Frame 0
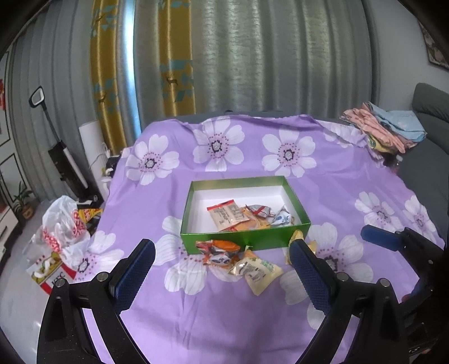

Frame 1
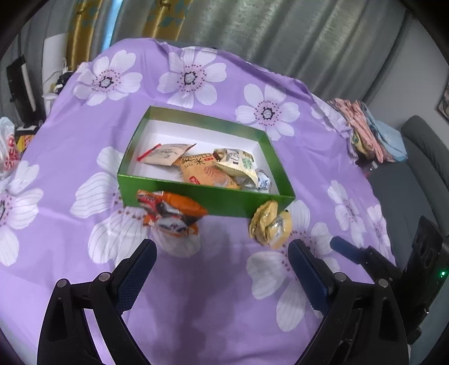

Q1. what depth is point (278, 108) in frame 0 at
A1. 41.3 inches.

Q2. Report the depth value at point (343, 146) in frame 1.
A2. 25.1 inches.

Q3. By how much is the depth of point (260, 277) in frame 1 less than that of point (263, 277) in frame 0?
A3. 2.2 inches.

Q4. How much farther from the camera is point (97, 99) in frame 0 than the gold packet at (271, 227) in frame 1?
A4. 24.0 inches.

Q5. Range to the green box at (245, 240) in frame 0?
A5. 13.5 inches.

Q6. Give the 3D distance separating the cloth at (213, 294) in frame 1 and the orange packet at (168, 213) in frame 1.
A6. 4.9 inches.

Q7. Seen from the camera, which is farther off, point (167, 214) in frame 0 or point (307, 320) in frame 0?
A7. Point (167, 214) in frame 0.

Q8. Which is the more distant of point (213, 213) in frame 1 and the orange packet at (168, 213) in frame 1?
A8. Point (213, 213) in frame 1.

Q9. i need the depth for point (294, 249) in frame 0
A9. 4.1 inches.

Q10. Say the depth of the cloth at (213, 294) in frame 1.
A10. 7.9 inches.

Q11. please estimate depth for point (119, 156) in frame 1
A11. 11.2 inches.

